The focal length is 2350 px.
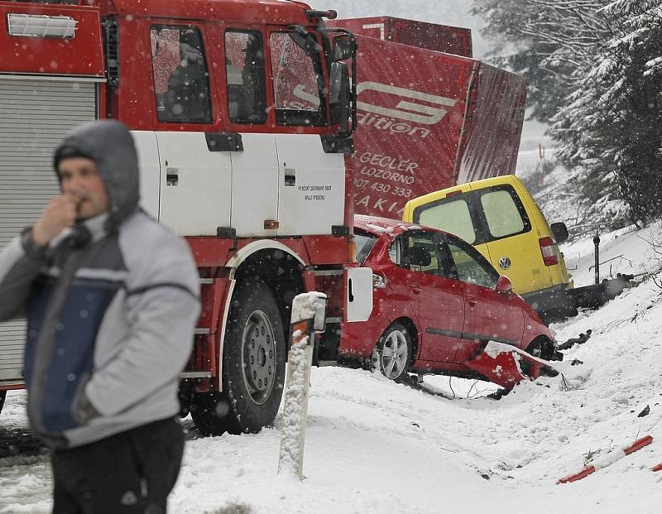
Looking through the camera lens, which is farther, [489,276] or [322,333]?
[489,276]

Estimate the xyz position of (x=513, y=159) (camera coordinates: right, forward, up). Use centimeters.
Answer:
(343, 4428, 184)

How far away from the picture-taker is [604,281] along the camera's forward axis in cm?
3528

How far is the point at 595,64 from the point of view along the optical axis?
60.6 meters

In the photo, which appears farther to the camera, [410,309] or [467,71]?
[467,71]

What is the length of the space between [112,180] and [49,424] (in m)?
0.69

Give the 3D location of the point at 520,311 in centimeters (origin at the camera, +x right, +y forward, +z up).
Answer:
(213, 2641, -61)

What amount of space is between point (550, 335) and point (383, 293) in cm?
552

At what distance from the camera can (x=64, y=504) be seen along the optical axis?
6898mm

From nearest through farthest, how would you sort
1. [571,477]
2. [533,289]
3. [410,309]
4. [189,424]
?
[571,477]
[189,424]
[410,309]
[533,289]

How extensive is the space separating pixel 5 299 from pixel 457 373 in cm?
1847

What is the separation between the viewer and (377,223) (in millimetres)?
24016

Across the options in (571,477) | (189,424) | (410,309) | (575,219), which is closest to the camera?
(571,477)

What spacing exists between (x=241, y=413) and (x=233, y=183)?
1581 millimetres

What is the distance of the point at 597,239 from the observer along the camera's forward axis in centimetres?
3812

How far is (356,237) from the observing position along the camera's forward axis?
23.3 m

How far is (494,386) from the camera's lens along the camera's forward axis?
93.7 ft

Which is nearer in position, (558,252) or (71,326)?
(71,326)

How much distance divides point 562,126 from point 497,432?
2326 inches

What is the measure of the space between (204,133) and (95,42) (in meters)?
1.28

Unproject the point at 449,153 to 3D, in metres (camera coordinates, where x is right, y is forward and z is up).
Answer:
(1.87, 37.06, 1.63)

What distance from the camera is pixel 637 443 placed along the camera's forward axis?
16.0 m

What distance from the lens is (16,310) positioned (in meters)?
6.76
